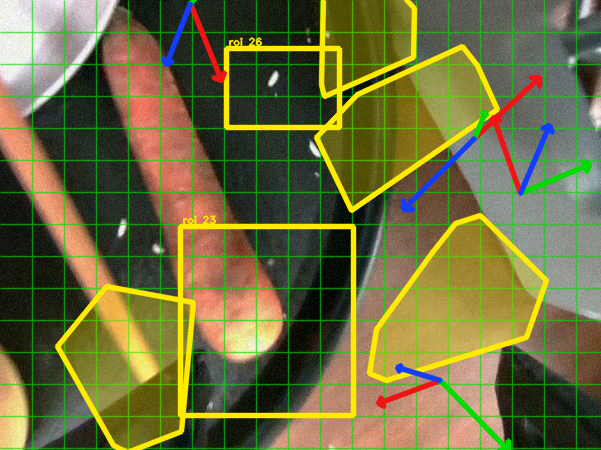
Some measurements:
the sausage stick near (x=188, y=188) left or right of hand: left
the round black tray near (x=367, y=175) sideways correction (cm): right 0.4
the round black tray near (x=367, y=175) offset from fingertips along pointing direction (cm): 8.0
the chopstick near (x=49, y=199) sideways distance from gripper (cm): left 8.8
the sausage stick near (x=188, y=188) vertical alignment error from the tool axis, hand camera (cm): up 2.5
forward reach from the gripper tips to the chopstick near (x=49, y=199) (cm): 3.7
